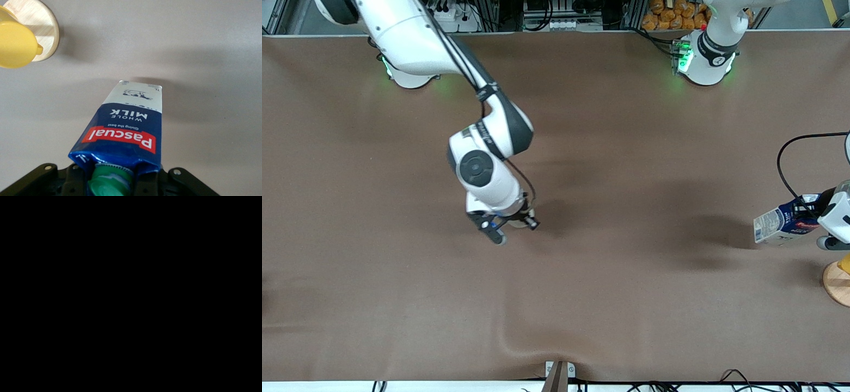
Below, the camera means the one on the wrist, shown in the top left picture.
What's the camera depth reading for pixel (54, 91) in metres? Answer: Approx. 0.386 m.
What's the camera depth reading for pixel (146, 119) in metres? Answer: Approx. 0.138 m.
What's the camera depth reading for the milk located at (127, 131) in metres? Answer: Approx. 0.121 m.
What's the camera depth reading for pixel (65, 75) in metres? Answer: Approx. 0.371 m.
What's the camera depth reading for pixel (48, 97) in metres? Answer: Approx. 0.392 m.
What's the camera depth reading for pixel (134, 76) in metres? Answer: Approx. 0.355 m.
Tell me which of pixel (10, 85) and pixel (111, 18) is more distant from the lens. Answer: Pixel (10, 85).
